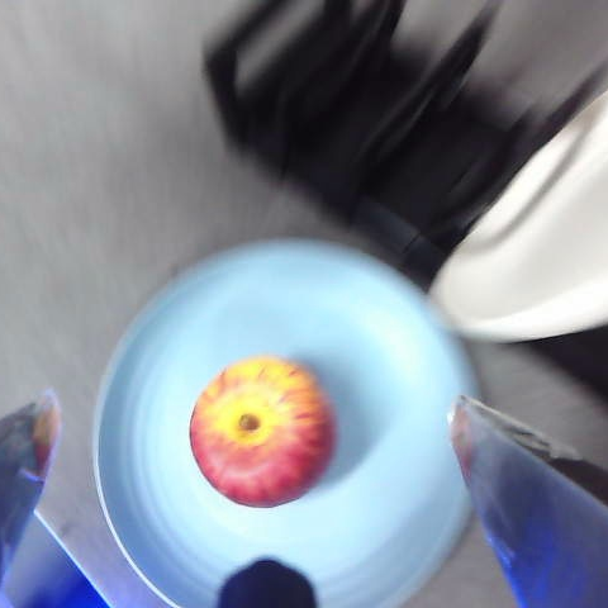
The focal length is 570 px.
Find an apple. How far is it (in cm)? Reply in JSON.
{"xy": [261, 427], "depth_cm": 24.6}
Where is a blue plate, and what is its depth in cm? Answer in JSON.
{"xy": [379, 525], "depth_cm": 28.9}
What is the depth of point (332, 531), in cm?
29.2
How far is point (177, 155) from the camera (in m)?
0.40
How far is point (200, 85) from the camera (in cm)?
41.3
